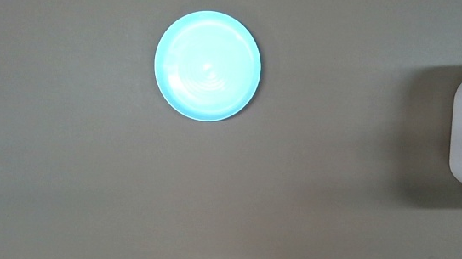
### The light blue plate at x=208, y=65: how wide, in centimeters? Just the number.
18.4

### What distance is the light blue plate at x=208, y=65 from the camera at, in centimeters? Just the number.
57.9

